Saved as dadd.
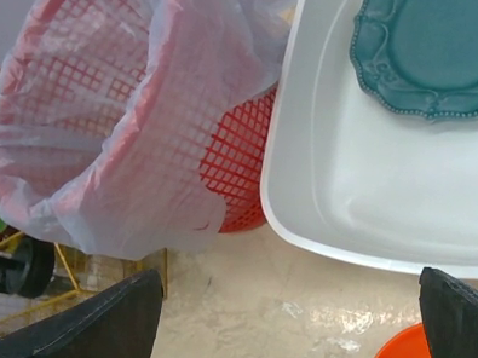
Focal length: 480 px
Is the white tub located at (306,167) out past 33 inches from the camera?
No.
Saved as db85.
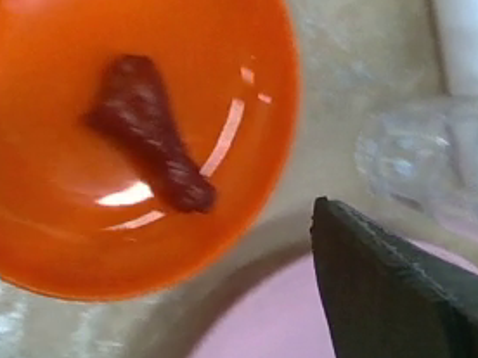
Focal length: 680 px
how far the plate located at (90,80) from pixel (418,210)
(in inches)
6.6 inches.
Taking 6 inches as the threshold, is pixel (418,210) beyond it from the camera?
Yes.
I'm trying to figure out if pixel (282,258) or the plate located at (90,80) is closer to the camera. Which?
The plate located at (90,80).
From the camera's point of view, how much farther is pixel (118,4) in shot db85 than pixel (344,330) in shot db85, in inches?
4.1 inches.
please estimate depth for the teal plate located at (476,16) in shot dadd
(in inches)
15.9 inches.
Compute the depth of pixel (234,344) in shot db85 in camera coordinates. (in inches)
10.5 inches.
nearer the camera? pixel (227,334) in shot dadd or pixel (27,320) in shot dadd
Pixel (227,334) in shot dadd.
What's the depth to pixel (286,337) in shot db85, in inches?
11.2 inches.
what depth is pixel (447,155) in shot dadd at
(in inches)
15.5 inches.
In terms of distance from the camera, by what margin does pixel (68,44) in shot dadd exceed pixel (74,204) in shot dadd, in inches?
6.4 inches.
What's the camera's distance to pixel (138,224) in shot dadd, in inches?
14.4 inches.
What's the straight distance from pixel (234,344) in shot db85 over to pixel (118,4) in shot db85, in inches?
5.3 inches.
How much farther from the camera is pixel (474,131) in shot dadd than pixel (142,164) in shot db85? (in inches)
5.5 inches.
